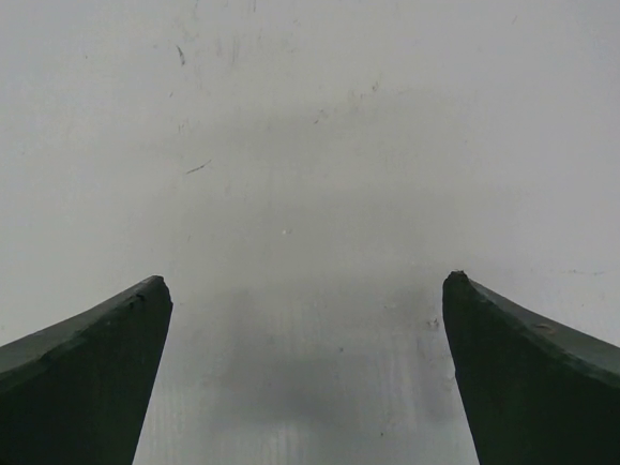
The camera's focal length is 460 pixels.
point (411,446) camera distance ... 0.184m
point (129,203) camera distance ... 0.230m
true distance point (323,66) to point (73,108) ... 0.138m
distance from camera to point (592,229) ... 0.200m
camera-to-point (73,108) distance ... 0.249m
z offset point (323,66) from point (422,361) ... 0.046m
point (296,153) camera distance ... 0.227m
